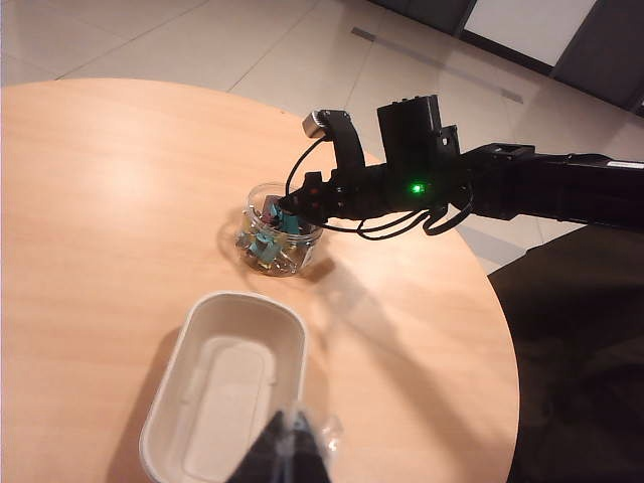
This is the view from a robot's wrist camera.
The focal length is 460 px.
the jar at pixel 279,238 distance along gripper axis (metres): 0.385
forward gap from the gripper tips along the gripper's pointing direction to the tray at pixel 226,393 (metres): 0.234
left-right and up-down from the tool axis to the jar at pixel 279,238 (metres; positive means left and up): 0.052, -0.165
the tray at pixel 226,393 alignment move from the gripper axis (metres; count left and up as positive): 0.088, -0.245
